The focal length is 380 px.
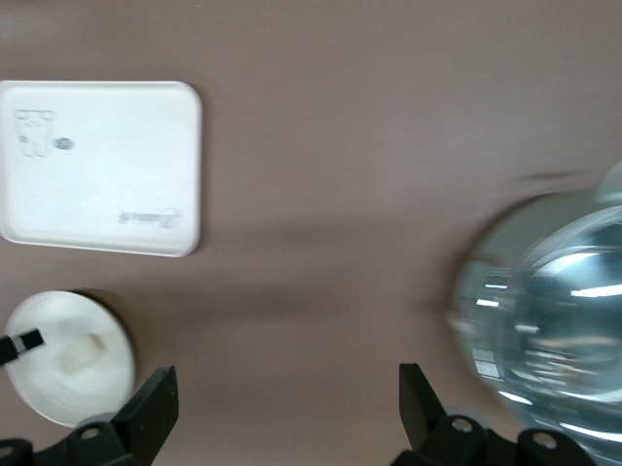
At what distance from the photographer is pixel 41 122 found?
0.498m

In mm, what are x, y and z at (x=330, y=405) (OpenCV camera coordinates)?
(23, 220, 482)

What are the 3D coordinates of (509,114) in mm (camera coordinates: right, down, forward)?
(213, -131, 405)

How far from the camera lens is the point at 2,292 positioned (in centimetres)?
55.8

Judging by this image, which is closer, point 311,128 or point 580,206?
point 580,206

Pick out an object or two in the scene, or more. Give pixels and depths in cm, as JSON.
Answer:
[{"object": "plate", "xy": [58, 380], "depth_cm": 55.3}, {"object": "bun", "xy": [83, 352], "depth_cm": 53.3}, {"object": "tray", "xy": [98, 165], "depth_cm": 49.4}]

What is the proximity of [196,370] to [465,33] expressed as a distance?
0.529 metres

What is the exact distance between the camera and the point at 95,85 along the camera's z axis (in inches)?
18.96

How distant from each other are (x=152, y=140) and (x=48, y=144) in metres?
0.151

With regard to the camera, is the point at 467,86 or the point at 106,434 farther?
the point at 467,86

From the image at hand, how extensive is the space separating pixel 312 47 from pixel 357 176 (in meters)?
0.158

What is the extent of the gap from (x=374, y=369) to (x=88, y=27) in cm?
56.8

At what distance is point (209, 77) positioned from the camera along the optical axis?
18.12 inches

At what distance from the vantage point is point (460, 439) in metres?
0.098

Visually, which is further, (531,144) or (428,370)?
(428,370)

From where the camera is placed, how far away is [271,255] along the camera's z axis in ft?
1.552

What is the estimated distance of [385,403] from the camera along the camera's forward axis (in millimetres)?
469

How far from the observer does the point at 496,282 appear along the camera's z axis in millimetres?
330
